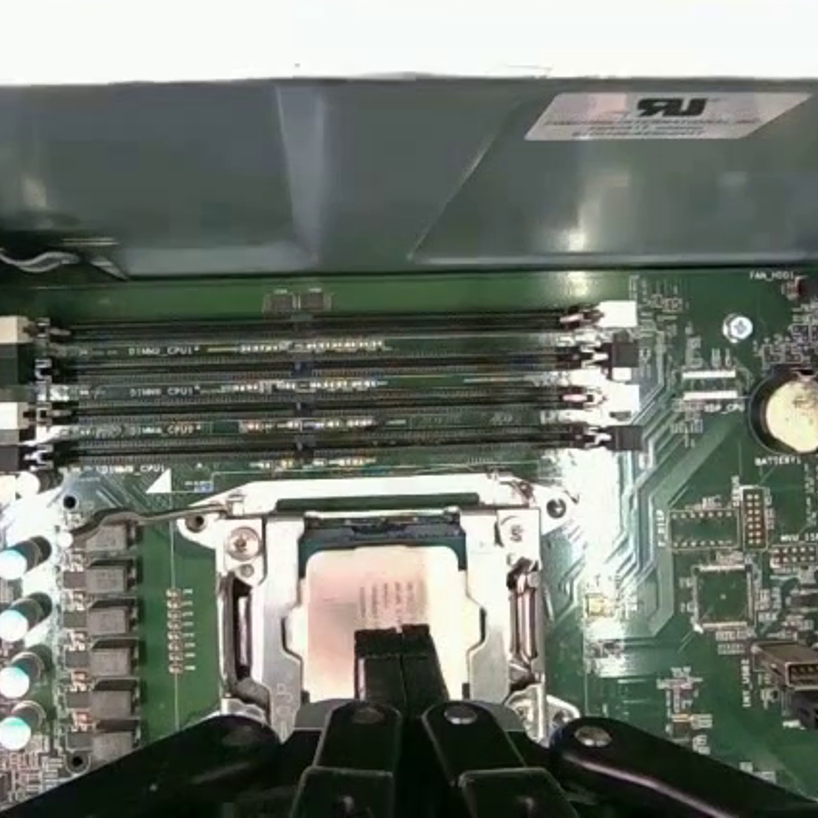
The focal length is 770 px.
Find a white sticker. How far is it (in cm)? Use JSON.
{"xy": [578, 116], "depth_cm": 9.3}
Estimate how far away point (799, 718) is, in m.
0.202
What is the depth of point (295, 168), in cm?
11.7
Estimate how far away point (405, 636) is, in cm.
15.6
